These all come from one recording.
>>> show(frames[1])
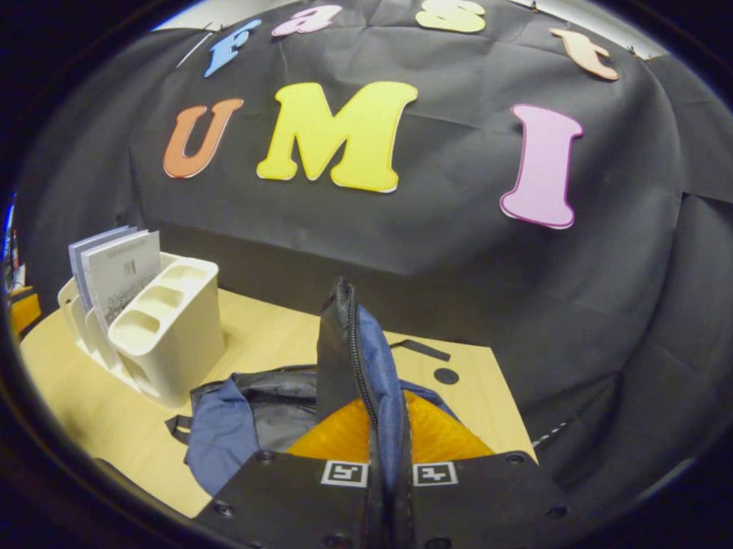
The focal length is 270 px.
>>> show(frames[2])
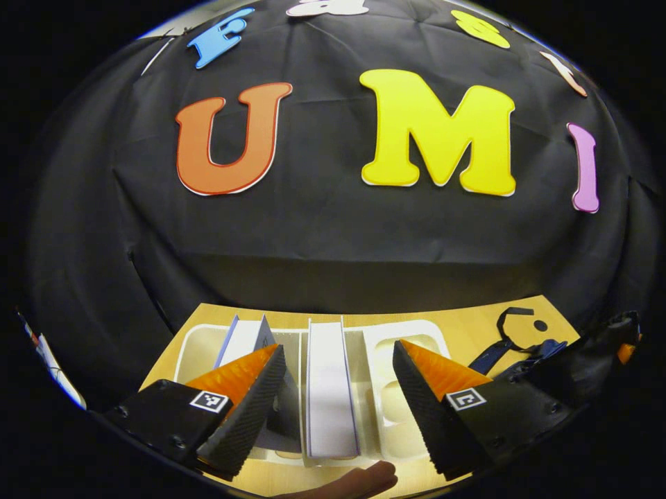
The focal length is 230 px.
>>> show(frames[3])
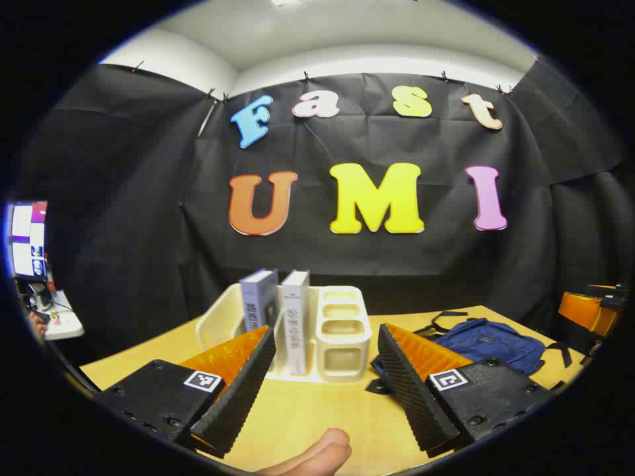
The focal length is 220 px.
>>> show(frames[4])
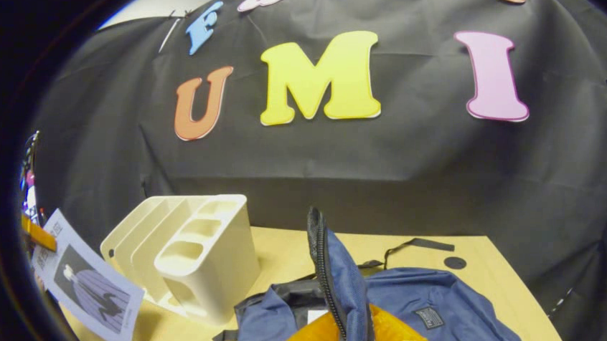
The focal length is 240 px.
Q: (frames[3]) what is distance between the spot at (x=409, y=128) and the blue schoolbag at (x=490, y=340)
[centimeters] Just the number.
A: 88.0
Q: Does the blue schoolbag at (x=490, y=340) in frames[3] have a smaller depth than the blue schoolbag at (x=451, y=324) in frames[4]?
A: no
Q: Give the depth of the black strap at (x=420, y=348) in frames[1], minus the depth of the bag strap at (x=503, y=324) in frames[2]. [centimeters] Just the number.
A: 20.0
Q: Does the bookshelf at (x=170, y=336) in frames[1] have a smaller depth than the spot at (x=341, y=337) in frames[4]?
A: no
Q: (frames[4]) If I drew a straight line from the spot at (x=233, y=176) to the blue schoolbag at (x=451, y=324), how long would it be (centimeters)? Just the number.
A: 74.0
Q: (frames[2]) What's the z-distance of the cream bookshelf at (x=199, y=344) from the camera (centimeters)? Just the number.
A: 23.3
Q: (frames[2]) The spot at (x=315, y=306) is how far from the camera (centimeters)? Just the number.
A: 51.7
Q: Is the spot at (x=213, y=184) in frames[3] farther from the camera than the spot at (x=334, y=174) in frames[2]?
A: yes
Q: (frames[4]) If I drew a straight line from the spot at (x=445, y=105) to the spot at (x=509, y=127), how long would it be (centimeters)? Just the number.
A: 17.4
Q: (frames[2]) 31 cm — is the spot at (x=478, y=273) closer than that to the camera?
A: no
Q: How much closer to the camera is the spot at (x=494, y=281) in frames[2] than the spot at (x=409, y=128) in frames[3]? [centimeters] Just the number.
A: 24.2
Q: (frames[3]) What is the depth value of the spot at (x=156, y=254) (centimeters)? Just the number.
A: 66.8
